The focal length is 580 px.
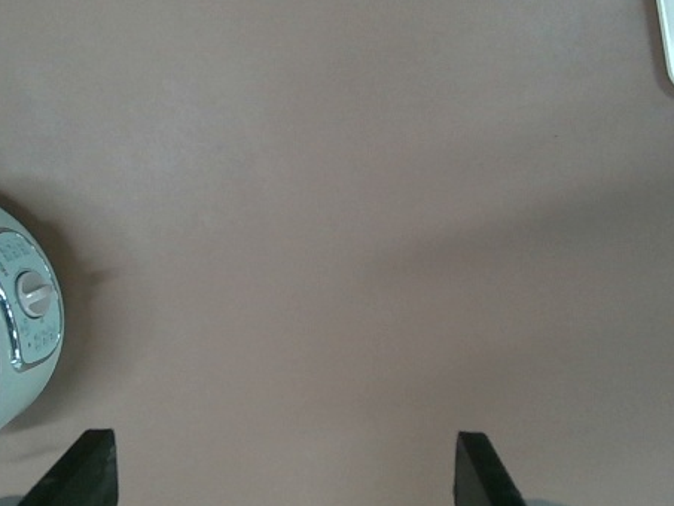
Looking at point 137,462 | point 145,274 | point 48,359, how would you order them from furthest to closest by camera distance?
point 137,462, point 145,274, point 48,359

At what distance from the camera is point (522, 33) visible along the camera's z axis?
53.0 centimetres

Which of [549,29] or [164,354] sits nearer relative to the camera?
[549,29]

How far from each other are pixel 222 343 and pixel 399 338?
17.7 cm

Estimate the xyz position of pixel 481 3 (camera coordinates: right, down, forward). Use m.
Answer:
(0.132, -0.228, 0.525)

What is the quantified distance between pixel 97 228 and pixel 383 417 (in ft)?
1.122

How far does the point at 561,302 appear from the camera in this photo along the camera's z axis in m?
0.578

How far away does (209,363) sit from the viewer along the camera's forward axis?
22.83 inches

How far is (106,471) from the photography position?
0.145 m

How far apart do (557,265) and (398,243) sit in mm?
159

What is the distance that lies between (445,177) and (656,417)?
0.335 m

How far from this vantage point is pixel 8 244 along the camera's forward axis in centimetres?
47.8

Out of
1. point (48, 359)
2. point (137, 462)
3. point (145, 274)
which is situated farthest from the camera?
point (137, 462)

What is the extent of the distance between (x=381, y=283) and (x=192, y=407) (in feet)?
0.758

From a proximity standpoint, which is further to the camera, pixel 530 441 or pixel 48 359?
pixel 530 441

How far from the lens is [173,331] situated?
0.573m

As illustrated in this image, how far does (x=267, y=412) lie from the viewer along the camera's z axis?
0.591 m

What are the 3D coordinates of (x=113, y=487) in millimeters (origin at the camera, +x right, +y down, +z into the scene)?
(-61, 64, 155)

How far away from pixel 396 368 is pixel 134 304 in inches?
10.60

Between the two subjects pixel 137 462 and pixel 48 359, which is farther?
pixel 137 462

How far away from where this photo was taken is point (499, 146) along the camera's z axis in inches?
21.60

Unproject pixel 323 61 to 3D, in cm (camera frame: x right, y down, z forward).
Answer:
(-1.3, -17.7, 53.0)

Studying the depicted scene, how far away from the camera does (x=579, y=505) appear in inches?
24.32
